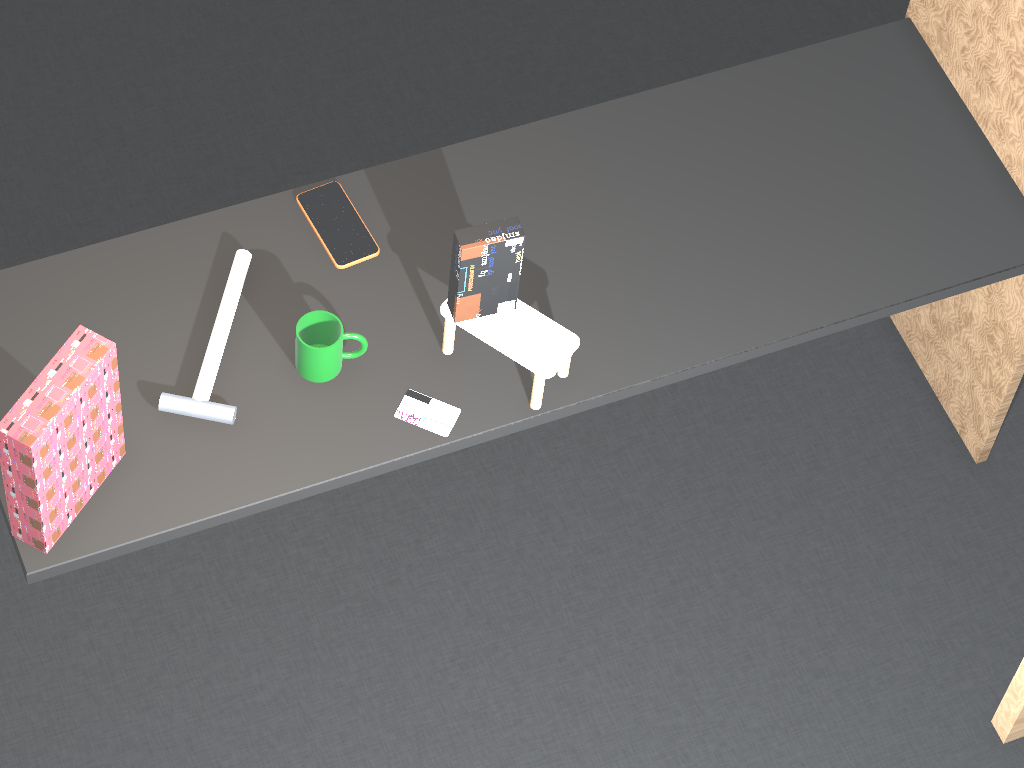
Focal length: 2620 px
distance from camera to the hammer @ 213,355? Give it in m. Roughly is fine. Return JSON. -> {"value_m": 3.9}
camera to the card @ 427,413 distance pls
Give it in m. Roughly is fine. Return JSON. -> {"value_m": 3.9}
Give me the depth of the box @ 485,269. Give it in m. Roughly is fine. Return JSON. -> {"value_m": 3.7}
what is distance of the point at 202,406 to the camera
Give it in m. Roughly is fine. Return JSON. -> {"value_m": 3.8}
What's the camera's distance to the point at 307,348? Give it in m. Roughly is fine. Return JSON. -> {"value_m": 3.8}
